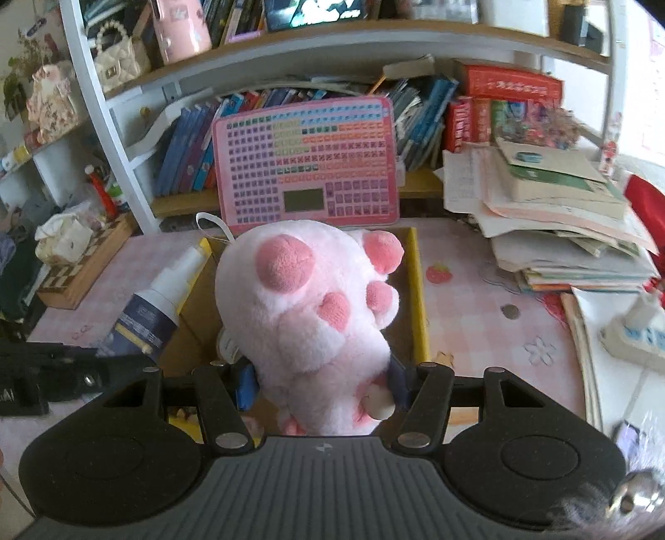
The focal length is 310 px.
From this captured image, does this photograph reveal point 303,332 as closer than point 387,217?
Yes

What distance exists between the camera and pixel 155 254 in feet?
1.823

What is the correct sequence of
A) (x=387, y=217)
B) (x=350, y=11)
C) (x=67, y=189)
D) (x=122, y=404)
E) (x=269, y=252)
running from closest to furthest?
(x=122, y=404)
(x=269, y=252)
(x=350, y=11)
(x=387, y=217)
(x=67, y=189)

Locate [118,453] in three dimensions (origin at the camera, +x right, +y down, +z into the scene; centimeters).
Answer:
(-4.1, 3.5, 4.5)

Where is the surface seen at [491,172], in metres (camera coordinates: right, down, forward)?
(0.264, -0.163, 0.411)

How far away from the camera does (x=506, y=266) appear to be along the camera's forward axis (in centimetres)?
34.5

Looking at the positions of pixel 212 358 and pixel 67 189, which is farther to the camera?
pixel 67 189

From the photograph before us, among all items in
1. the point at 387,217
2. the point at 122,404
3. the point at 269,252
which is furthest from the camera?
the point at 387,217

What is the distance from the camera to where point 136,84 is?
0.396m

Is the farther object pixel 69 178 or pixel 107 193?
pixel 69 178

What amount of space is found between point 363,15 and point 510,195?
32.5cm

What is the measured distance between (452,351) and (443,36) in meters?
0.509

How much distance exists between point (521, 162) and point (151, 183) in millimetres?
727

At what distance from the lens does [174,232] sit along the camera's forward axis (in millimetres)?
608

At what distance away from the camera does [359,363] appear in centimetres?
10.4

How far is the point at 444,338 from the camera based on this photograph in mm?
335

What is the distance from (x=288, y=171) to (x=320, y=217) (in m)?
0.095

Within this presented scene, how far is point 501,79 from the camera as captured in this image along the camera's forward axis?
16.05 inches

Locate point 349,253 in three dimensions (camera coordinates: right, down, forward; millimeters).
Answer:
(10, -8, 107)

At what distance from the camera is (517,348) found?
0.304 m

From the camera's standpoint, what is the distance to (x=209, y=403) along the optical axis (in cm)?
7.1

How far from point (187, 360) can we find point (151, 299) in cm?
17.5

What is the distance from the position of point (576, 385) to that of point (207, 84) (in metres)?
0.908
